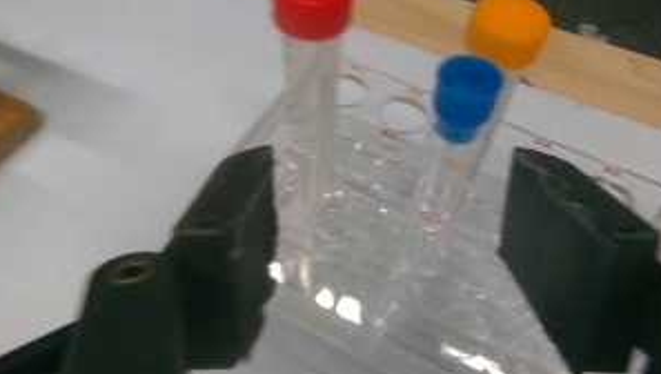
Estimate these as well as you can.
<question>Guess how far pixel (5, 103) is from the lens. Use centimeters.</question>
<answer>23.6 cm</answer>
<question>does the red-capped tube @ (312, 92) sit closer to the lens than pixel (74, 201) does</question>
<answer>yes</answer>
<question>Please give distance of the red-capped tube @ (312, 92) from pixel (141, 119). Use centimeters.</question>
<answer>15.0 cm</answer>
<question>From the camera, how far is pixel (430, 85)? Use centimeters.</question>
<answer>28.2 cm</answer>
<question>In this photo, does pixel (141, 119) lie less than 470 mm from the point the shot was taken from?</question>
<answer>yes</answer>
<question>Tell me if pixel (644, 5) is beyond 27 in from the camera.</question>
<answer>yes</answer>
